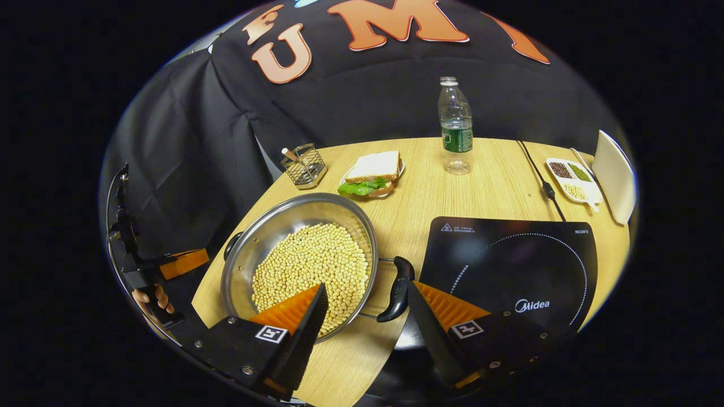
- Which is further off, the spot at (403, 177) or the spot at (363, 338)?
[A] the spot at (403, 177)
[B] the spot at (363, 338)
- A
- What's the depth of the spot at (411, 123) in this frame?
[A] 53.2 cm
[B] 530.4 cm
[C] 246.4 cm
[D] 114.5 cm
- A
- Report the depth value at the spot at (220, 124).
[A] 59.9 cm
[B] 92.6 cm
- A
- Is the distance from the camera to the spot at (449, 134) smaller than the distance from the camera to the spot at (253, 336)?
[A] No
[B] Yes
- A
